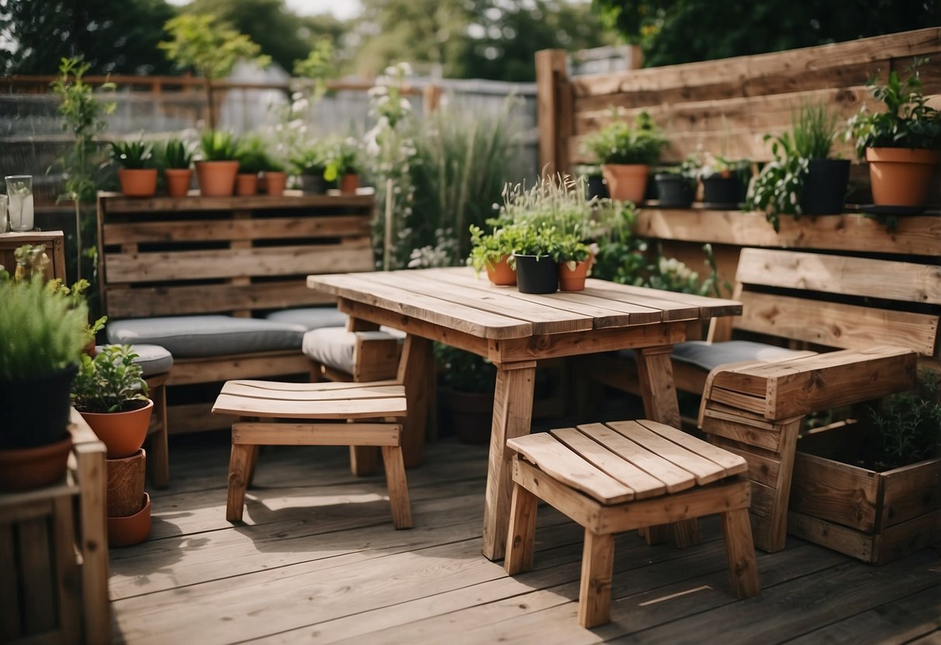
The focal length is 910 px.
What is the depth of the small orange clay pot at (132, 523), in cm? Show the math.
Endpoints: (144, 492), (144, 541)
True size ≈ 16.5 cm
Apparent size = 541 - 492 = 49 px
Depth = focal length · true size / apparent size = 910 · 16.5 / 49 = 306.4 cm
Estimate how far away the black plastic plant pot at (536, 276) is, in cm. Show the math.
Endpoints: (516, 274), (559, 274)
True size ≈ 15.9 cm
Apparent size = 559 - 516 = 43 px
Depth = focal length · true size / apparent size = 910 · 15.9 / 43 = 336.5 cm
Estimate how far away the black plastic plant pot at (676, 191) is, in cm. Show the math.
Endpoints: (656, 188), (696, 188)
True size ≈ 20.1 cm
Apparent size = 696 - 656 = 40 px
Depth = focal length · true size / apparent size = 910 · 20.1 / 40 = 457.3 cm
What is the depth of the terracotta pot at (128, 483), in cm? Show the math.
Endpoints: (126, 457), (126, 517)
True size ≈ 20.0 cm
Apparent size = 517 - 457 = 60 px
Depth = focal length · true size / apparent size = 910 · 20.0 / 60 = 303.3 cm
